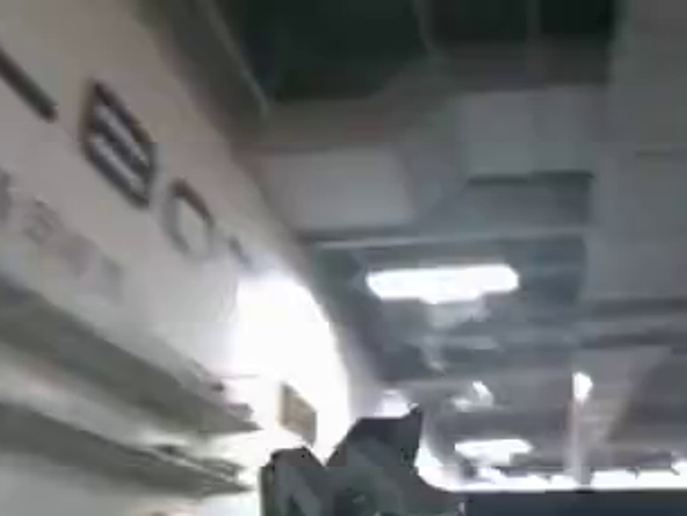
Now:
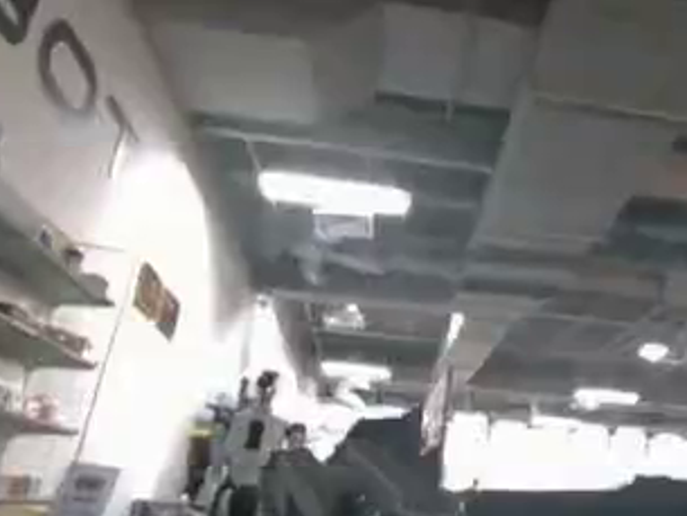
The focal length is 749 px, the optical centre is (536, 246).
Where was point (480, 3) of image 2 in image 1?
[545, 75]
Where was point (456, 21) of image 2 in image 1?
[525, 97]
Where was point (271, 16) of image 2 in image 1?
[356, 132]
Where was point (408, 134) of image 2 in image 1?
[501, 212]
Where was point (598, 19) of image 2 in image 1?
[660, 66]
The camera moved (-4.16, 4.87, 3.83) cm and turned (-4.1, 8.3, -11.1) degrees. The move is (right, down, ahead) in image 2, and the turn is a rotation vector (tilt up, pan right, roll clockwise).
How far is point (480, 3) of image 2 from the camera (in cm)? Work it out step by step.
Match in image 1: (545, 75)
Lens distortion: small
With the camera's turn undone = (545, 75) rotated by (4.1, -8.3, 11.1) degrees = (475, 11)
Shift in y = 11 - 3 = 8 px, too small to triangulate
Depth by eye ≈ 483.3 cm
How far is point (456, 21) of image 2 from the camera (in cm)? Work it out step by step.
Match in image 1: (525, 97)
Lens distortion: small
With the camera's turn undone = (525, 97) rotated by (4.1, -8.3, 11.1) degrees = (450, 29)
Shift in y = 29 - 21 = 8 px, too small to triangulate
Depth by eye ≈ 486.5 cm
